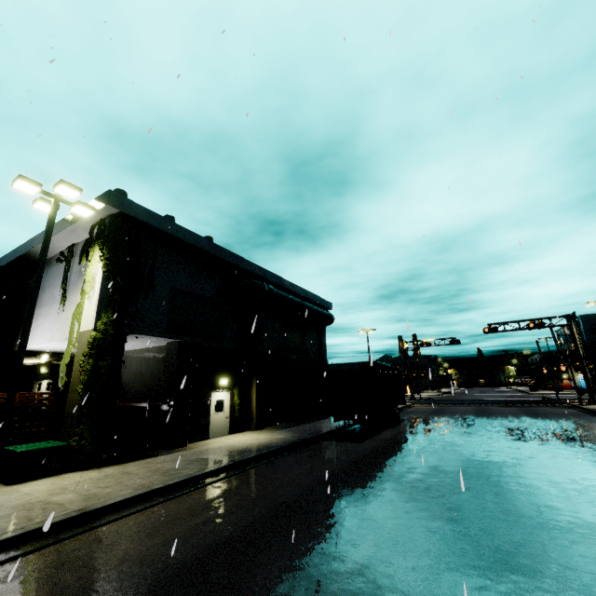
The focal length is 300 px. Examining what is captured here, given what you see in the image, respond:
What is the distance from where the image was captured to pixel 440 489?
8.22 m

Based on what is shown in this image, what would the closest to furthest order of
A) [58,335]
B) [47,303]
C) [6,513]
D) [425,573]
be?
[425,573] < [6,513] < [58,335] < [47,303]

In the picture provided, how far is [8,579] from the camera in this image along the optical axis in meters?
2.46

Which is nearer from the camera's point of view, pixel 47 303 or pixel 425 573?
pixel 425 573

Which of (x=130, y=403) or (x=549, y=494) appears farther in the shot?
(x=130, y=403)

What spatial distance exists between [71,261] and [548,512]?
65.3 feet

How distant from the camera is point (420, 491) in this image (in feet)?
26.7

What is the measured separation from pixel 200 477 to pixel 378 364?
7132 centimetres

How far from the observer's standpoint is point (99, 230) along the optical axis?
1282cm

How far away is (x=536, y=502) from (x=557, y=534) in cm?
173

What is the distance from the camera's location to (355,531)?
6031 millimetres

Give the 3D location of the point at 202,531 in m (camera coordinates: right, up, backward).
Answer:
(-2.00, -4.89, -6.24)

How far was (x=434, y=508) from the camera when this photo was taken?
22.9 feet

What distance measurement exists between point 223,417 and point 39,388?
54.2 feet

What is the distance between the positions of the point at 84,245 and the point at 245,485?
13.3 metres

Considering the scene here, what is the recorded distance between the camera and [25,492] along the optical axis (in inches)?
326

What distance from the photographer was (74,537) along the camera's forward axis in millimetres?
6145

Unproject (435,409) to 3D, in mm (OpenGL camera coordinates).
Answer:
(14779, -11973, -32062)

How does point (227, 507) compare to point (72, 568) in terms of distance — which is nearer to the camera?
point (72, 568)

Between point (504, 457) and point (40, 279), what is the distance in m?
18.2

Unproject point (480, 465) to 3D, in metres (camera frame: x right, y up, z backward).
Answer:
(6.37, -5.85, -10.43)

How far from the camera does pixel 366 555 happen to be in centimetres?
517

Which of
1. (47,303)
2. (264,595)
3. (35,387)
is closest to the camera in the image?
(264,595)
